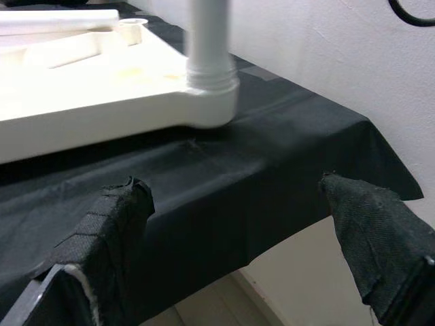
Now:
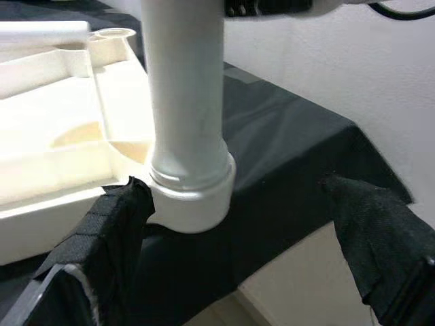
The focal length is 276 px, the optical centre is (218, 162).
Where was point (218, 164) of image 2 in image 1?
moved
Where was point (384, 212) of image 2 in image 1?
on the gripper
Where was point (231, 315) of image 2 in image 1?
[254, 309]
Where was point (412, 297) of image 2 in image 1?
on the gripper
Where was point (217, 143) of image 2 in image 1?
moved
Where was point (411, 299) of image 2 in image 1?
on the gripper
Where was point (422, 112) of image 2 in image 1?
out of view
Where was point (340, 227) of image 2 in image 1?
on the gripper
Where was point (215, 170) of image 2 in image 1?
moved
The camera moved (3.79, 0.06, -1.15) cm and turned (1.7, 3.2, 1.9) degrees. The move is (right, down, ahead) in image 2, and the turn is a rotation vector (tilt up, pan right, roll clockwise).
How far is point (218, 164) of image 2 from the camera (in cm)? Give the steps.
In image 1: it moved, so can't triangulate
Depth by eye ≈ 18.2 cm
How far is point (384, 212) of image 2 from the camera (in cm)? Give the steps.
In image 1: it moves with the camera, so can't triangulate
Depth by eye ≈ 7.2 cm
